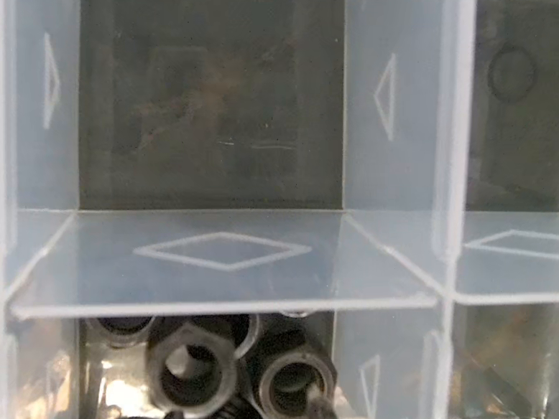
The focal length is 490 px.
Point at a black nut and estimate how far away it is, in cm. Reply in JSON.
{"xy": [192, 372], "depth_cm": 12.5}
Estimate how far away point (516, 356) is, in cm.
15.2
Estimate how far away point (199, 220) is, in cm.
12.2
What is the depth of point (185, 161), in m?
0.130
